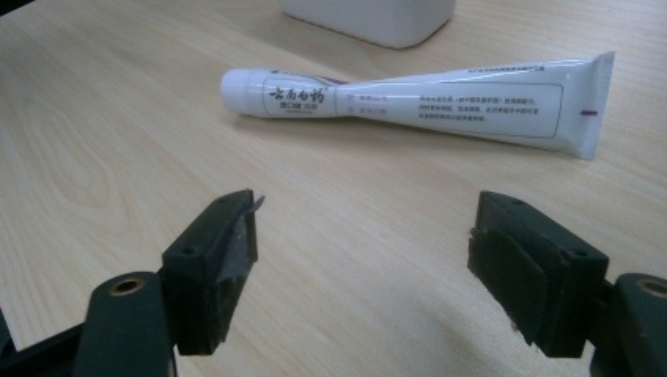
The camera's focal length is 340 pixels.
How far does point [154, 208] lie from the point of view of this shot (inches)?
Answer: 7.4in or so.
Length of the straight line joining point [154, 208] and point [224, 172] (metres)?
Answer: My estimate is 0.042m.
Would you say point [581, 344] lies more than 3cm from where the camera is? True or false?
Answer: True
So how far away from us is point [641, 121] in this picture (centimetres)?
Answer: It's roughly 16.8cm from the lens.
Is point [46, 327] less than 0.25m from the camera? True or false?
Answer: True
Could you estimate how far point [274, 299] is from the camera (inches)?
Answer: The camera is 5.8in from point [274, 299].
